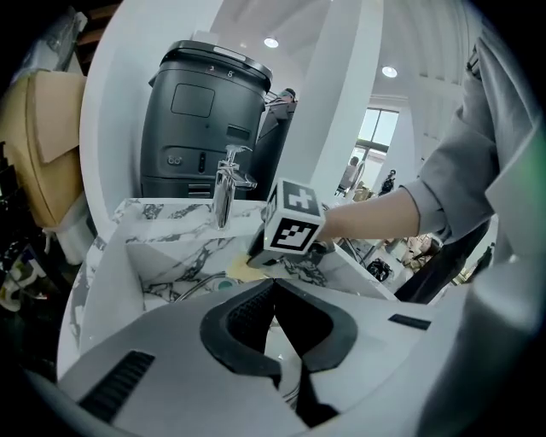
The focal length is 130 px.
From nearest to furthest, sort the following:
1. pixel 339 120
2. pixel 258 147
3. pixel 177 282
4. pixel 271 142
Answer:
1. pixel 177 282
2. pixel 339 120
3. pixel 271 142
4. pixel 258 147

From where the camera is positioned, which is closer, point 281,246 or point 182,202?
point 281,246

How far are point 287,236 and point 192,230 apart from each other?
213 mm

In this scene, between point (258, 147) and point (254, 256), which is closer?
point (254, 256)

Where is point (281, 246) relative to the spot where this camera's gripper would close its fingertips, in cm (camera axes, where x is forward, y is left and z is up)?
(6.5, -0.6, 1.2)

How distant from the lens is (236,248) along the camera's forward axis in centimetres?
30.1

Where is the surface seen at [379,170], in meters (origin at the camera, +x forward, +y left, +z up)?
(3.509, -3.688, 1.598)

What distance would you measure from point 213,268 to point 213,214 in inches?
5.46

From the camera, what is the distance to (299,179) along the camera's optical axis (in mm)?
523

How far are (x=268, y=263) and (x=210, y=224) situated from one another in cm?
16.4

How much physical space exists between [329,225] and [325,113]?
466mm

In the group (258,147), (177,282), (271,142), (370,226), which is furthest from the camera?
(258,147)

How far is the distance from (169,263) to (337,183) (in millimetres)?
690

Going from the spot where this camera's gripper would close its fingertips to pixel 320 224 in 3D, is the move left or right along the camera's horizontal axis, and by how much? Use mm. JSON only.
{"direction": "right", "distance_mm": 53}

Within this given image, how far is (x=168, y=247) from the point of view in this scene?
0.680 ft

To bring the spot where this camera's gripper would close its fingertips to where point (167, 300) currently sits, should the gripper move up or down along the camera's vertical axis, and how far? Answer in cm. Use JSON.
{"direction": "down", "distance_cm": 13.2}

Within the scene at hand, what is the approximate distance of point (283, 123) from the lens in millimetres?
795

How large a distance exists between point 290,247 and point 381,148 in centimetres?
544.5

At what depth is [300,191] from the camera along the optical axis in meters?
0.172

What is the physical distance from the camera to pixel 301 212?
0.149 metres

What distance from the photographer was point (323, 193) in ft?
1.816

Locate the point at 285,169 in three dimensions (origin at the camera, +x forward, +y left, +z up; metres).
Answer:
(0.603, -0.067, 0.232)

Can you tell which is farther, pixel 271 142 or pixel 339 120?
pixel 271 142

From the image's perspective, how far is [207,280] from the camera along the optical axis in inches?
11.49

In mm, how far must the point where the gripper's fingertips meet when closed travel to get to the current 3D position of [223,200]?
201

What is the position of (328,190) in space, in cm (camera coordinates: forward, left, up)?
(56.5, -26.7, 12.2)

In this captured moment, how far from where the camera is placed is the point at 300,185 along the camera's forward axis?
0.180 metres
